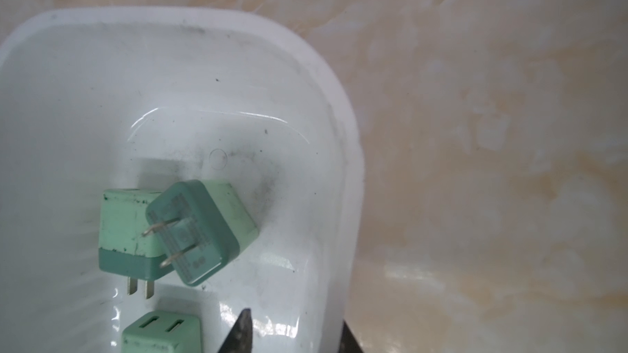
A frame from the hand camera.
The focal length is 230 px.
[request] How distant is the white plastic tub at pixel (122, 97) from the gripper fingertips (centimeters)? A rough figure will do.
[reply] 13 centimeters
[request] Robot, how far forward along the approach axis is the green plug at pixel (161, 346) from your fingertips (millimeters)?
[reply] 10 millimeters
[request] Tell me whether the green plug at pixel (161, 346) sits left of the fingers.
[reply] Yes
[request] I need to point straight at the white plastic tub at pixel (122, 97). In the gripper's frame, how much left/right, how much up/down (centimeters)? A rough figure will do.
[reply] 9 centimeters to the left, 8 centimeters up
